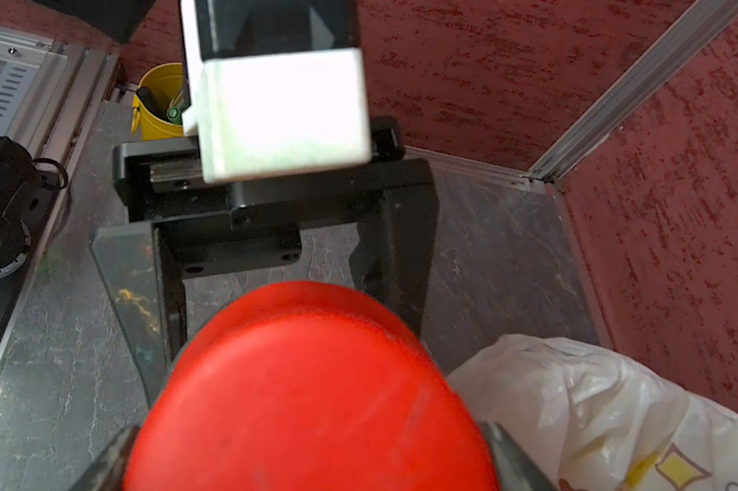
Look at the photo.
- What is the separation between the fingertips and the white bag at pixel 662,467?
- approximately 277 mm
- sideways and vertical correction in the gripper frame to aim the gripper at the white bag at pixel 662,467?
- 198 mm to the right, then 160 mm down
